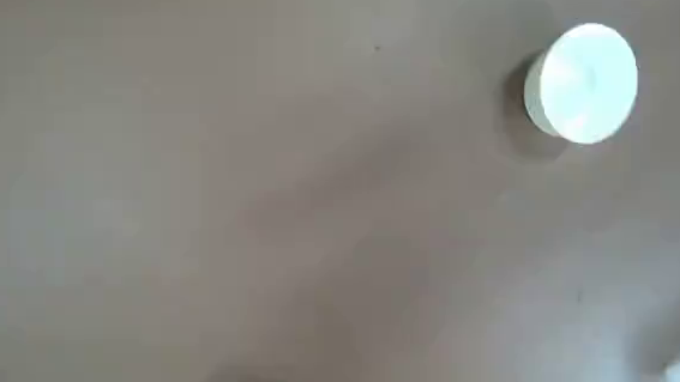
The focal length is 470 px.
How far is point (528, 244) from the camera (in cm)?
56.4
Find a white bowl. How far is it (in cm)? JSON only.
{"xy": [583, 82], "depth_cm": 53.5}
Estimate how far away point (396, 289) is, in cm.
53.8
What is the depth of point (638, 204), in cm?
58.6
